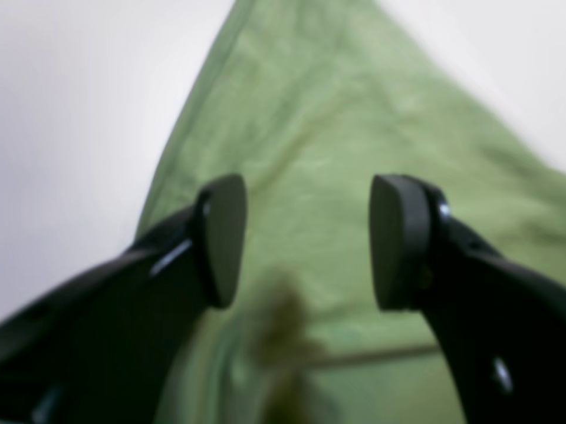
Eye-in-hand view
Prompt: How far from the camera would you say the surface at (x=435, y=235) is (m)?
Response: Maybe 0.080 metres.

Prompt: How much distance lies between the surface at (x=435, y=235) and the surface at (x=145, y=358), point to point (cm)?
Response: Best guess: 7.4 centimetres.

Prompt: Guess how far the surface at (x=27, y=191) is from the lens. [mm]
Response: Close to 141 millimetres.

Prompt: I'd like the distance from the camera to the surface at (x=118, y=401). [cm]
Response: Looks like 6.4 centimetres.

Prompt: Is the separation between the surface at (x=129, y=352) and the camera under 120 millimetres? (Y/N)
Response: Y

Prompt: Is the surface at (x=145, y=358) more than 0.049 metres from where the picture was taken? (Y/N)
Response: Y

